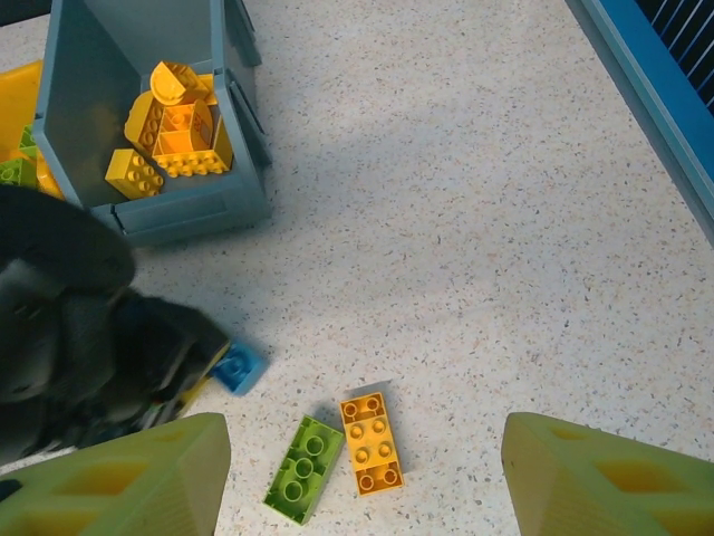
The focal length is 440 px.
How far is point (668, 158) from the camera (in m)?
0.375
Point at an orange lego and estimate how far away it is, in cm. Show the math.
Pixel: (370, 442)
Opposite edges: (359, 397), (381, 489)
Span in the image = sqrt((381 - 359)^2 + (489 - 397)^2) = 95 px
Physical span: about 6.2 cm
Depth = focal length * physical span / span in the image = 440 * 6.2 / 95 = 28.7 cm
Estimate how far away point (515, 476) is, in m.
0.087
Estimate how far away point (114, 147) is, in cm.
40.5
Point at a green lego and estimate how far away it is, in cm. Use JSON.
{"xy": [304, 469], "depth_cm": 30.2}
